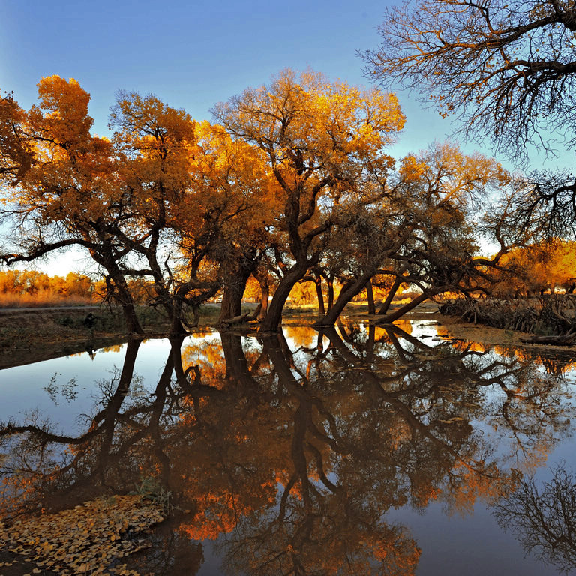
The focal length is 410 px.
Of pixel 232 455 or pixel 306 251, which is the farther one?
pixel 306 251

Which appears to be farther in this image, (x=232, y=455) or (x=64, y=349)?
(x=64, y=349)

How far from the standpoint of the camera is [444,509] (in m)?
3.90

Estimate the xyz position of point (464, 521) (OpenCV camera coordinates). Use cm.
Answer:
(156, 207, 368)

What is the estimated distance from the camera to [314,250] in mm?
23422

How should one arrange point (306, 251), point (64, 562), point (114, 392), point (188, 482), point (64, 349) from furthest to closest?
point (306, 251) > point (64, 349) > point (114, 392) > point (188, 482) > point (64, 562)

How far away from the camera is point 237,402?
798cm

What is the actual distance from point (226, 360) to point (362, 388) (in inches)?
222

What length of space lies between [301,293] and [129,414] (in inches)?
1711

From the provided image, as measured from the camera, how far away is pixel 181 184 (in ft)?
60.1

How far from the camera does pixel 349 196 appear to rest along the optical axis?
21547 millimetres

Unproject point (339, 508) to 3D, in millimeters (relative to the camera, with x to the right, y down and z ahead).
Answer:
(481, 2069, 3887)

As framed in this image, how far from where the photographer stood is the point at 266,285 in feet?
97.3

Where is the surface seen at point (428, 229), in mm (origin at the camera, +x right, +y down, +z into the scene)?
(7264, -3041, 21438)

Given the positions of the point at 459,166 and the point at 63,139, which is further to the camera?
the point at 459,166

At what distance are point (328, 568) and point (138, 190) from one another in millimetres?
17118

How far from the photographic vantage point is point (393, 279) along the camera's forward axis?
3612cm

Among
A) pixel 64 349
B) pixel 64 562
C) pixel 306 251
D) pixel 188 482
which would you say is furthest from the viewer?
pixel 306 251

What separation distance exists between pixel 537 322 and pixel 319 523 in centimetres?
1637

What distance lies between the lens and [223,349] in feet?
52.3

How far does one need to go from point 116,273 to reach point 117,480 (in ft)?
47.6

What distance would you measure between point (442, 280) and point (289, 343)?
36.3 ft

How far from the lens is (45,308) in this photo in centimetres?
2431
